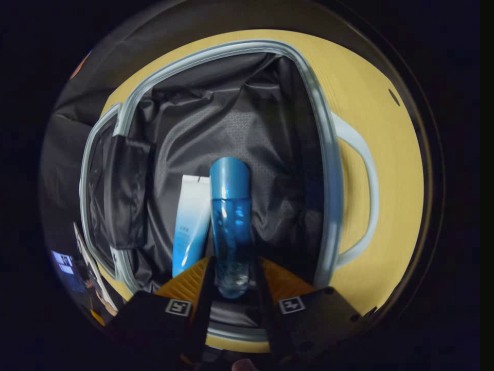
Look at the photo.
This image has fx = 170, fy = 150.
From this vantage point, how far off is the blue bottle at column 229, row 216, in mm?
139 millimeters or so.

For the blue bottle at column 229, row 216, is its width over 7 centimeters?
No.

